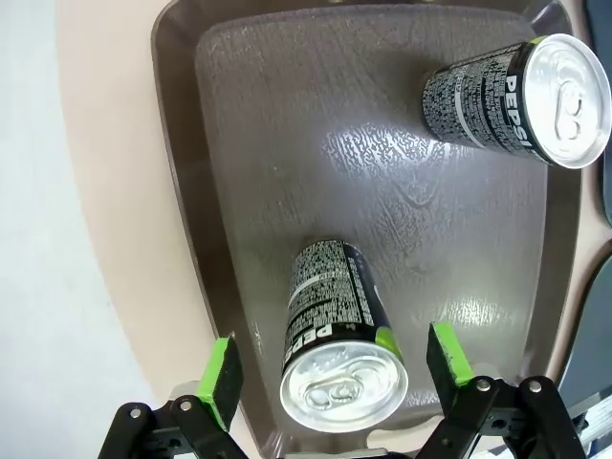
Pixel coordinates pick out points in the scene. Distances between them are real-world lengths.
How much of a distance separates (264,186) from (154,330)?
150 millimetres

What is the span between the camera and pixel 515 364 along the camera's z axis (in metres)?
0.29

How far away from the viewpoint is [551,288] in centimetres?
25.0

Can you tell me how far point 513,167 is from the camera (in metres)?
0.22

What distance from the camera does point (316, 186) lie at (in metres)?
0.22

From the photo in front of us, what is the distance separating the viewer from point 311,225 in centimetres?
22.9

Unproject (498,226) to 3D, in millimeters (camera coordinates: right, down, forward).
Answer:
(146, -6, 235)

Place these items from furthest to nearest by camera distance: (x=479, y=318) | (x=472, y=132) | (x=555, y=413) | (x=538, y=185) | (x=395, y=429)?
(x=395, y=429)
(x=479, y=318)
(x=538, y=185)
(x=472, y=132)
(x=555, y=413)

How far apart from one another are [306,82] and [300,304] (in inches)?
5.17

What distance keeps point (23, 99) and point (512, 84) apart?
31.0 centimetres

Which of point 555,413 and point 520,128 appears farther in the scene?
point 520,128

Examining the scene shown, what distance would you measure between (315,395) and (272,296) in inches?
4.78

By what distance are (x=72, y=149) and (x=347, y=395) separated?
0.24m

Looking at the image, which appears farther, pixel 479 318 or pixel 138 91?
pixel 479 318

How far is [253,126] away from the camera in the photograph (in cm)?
20.6

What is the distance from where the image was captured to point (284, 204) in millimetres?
223

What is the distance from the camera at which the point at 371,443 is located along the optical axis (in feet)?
0.97

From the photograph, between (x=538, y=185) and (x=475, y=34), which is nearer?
(x=475, y=34)

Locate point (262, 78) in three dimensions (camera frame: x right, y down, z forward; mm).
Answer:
(-27, -95, 196)

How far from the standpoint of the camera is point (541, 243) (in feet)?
0.80

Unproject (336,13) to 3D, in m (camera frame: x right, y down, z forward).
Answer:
(0.018, -0.136, 0.183)

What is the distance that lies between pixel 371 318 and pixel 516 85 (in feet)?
0.35

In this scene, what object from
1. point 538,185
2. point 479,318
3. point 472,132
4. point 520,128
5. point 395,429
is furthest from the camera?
point 395,429
